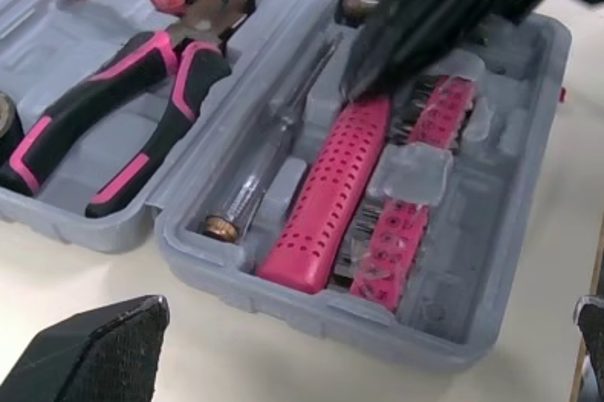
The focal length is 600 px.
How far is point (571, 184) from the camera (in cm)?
26.0
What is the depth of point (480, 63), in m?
0.272
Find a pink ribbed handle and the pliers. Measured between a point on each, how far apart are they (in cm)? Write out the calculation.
Pink ribbed handle: pixel (297, 263), depth ≈ 20.1 cm
Pliers: pixel (185, 49), depth ≈ 26.2 cm
Difference in the image plane ≈ 10.7 cm
Depth difference = 26.2 - 20.1 = 6.1 cm
Straight-line distance = √(difference in the image plane² + depth difference²) = √(10.7² + 6.1²) = 12.3 cm
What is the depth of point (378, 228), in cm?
21.6
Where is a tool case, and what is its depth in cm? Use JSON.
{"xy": [35, 40], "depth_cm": 27.4}
